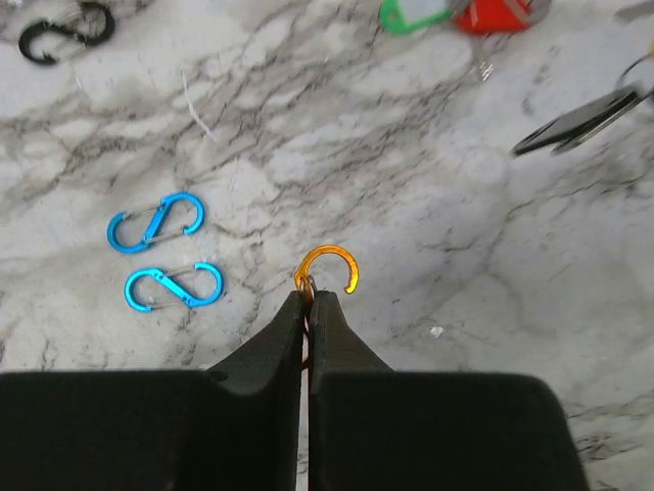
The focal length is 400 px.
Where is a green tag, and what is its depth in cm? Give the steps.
Position in the image: (401, 15)
Edge pixels: (379, 17), (451, 17)
Span in pixels = 451 - 379 = 72 px
Actual span ≈ 3.9 cm
Distance = focal length * actual span / span in pixels = 400 * 3.9 / 72 = 21.7 cm
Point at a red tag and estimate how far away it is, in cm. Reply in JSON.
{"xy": [484, 15], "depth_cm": 21.3}
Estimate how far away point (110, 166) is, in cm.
21.4
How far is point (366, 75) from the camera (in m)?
0.217
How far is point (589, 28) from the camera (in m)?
0.220
